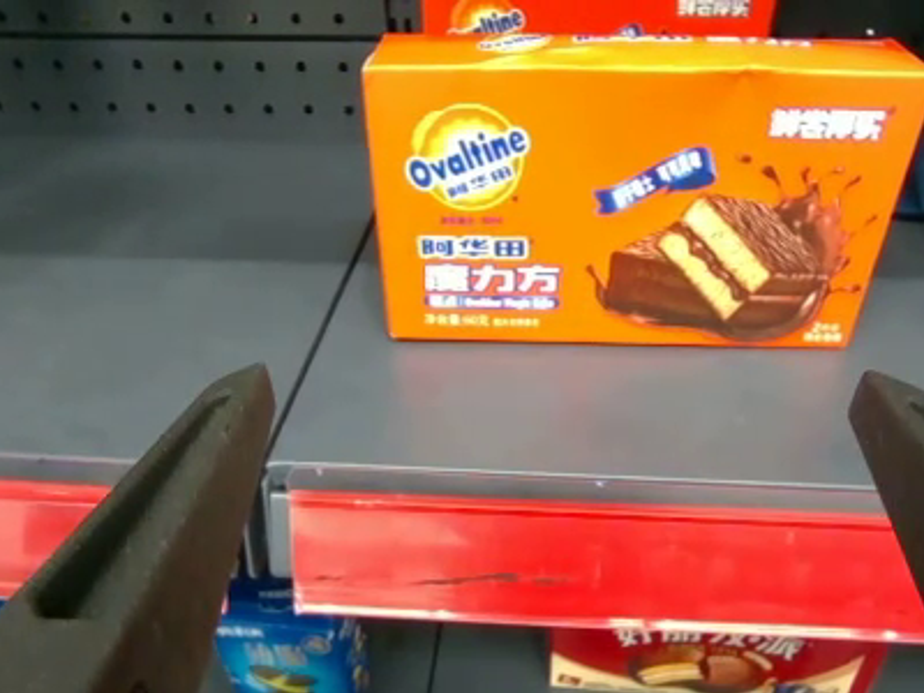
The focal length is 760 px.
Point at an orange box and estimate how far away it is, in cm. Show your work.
Pixel: (638, 185)
Opposite edges: (372, 184), (897, 195)
Span in the image = √((897 − 372)² + (195 − 184)²) = 525 px
True span ≈ 18.3 cm
Depth = focal length × true span ÷ span in the image = 760 × 18.3 ÷ 525 = 26.5 cm
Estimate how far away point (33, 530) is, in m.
0.246
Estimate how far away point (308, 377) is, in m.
0.279
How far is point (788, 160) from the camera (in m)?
0.257
